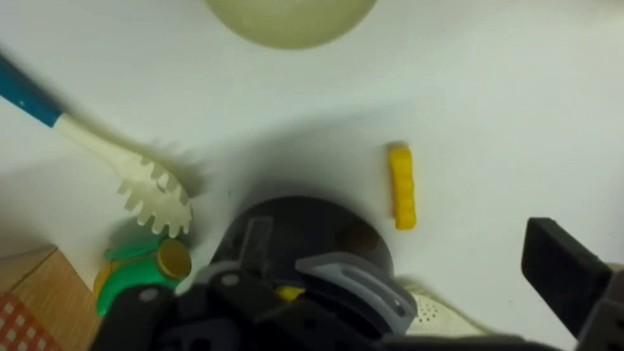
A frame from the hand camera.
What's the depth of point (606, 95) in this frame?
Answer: about 238 mm
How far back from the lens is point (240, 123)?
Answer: about 264 mm
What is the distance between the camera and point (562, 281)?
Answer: about 137 mm
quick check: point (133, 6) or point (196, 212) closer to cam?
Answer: point (133, 6)
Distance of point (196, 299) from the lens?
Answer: about 115 mm
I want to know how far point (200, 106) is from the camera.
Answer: about 260 mm
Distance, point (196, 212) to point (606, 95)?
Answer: about 243 mm
